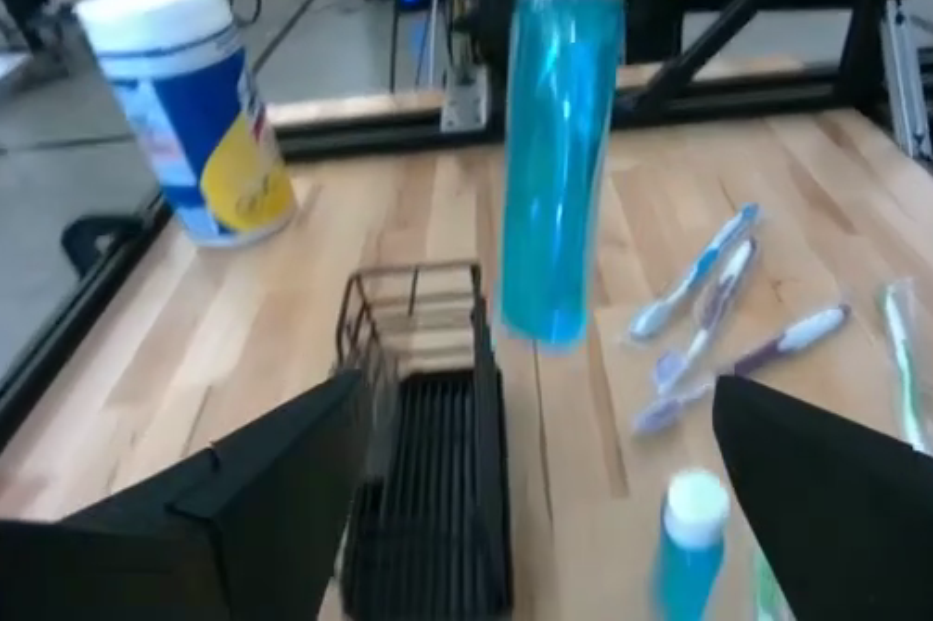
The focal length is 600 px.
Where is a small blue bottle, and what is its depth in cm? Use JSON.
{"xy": [694, 516], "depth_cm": 23.2}
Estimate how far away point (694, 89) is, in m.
0.74
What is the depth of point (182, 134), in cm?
52.5
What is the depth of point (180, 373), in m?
0.47
